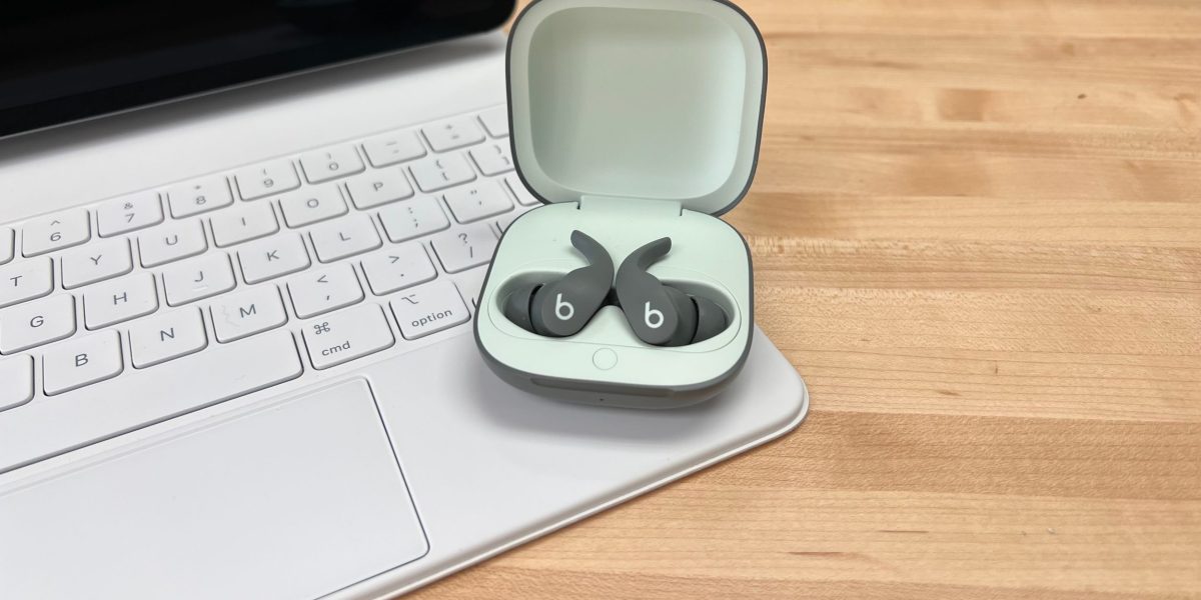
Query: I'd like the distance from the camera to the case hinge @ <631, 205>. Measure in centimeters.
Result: 23.4 centimeters
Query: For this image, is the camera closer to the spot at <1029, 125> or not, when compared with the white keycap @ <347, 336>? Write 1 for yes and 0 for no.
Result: 0
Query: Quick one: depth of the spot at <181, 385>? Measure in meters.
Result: 0.216 meters
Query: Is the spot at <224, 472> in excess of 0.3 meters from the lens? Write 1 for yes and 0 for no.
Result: 0
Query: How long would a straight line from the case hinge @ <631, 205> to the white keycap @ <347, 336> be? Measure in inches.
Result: 2.9 inches
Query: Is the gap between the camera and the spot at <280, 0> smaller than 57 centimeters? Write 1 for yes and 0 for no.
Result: 1
